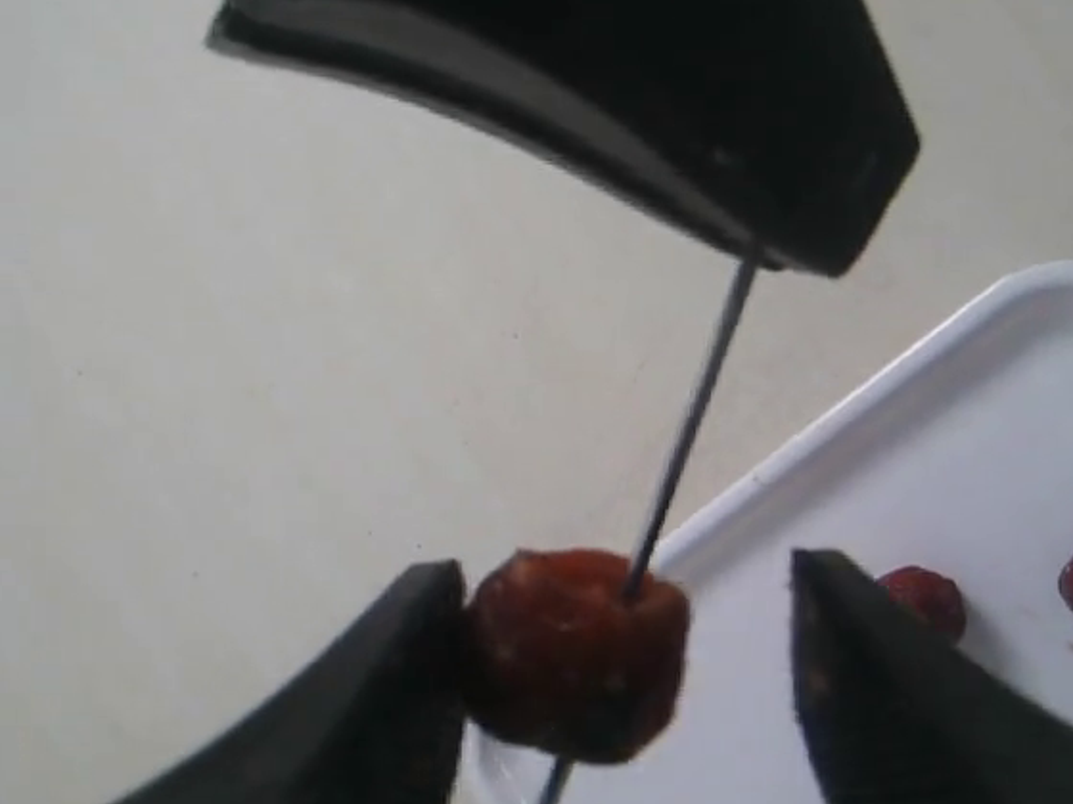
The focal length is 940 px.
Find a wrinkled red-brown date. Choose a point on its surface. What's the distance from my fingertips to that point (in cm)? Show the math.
Where the fingertips would meet: pixel (622, 625), depth: about 12.0 cm
Wrinkled red-brown date: pixel (571, 676), depth: about 10.8 cm
Ahead = object depth - fingertip depth = 10.8 - 12.0 = -1.2 cm
Right of the fingertips: about -0.6 cm
Down from the fingertips: about 0.3 cm
Distance = sqrt(ahead^2 + right^2 + down^2) = sqrt((-1.2)^2 + (-0.6)^2 + 0.3^2) = 1.4 cm
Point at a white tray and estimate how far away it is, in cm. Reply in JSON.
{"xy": [1054, 418], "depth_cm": 26.3}
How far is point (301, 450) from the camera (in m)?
0.367
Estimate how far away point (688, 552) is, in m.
0.300
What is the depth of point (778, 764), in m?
0.292
